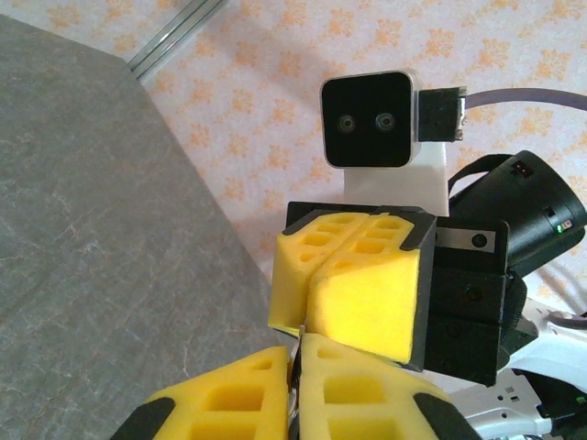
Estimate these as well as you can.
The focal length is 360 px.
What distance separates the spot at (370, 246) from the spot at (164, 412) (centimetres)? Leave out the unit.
7.9

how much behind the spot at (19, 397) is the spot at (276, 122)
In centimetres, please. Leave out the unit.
46.0

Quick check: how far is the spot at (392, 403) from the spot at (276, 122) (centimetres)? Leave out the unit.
73.1

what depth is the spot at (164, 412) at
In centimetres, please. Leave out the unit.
6.1

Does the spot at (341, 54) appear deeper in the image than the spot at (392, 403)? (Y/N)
Y

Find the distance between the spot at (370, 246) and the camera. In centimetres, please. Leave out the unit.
11.8

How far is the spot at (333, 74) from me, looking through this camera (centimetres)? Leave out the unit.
70.6

